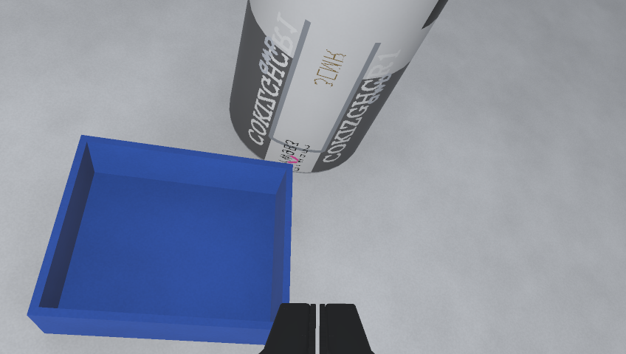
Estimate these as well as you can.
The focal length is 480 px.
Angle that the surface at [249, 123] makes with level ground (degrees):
90
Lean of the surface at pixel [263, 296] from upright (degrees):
90
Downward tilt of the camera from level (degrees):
56
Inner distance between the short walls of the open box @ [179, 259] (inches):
3
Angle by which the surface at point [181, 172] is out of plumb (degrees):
0
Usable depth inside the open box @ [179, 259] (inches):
1
